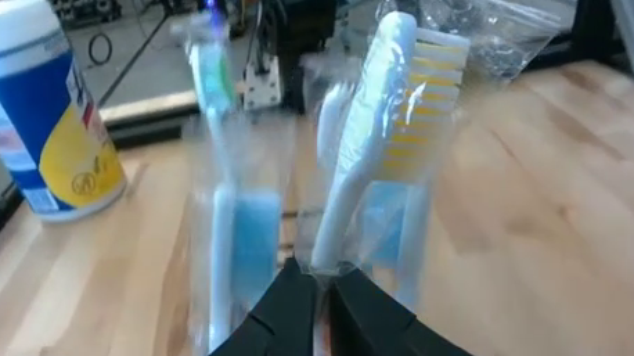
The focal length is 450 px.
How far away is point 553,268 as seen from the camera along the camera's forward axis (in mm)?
350

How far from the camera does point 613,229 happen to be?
378 millimetres

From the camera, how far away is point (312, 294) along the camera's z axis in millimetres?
86

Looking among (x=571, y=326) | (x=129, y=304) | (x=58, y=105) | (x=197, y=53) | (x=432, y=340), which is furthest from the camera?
(x=58, y=105)

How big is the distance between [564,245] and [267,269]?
12.75 inches

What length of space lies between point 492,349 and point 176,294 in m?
0.249

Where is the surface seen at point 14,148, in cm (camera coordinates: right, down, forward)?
(-31.5, -3.1, 43.9)

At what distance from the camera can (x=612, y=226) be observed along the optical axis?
38.1 cm

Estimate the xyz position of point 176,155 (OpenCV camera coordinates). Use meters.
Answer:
(-0.196, -0.030, 0.609)

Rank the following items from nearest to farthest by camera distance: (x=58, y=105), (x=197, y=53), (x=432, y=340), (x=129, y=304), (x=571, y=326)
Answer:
1. (x=432, y=340)
2. (x=197, y=53)
3. (x=571, y=326)
4. (x=129, y=304)
5. (x=58, y=105)

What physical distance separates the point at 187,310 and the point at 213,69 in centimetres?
22.6

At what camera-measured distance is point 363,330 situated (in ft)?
0.233

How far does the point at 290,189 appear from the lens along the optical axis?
490 mm

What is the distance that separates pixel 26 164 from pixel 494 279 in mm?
461

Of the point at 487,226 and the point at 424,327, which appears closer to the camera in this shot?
the point at 424,327

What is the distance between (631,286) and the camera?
326 mm

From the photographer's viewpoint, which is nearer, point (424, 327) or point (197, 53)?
point (424, 327)

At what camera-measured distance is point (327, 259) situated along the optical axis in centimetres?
9.9

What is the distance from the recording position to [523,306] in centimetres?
32.1

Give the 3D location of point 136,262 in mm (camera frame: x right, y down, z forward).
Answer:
(-176, 82, 418)

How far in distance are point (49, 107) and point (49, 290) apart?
0.181 meters

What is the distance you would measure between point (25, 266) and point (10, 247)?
54mm

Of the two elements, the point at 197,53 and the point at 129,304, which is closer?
the point at 197,53
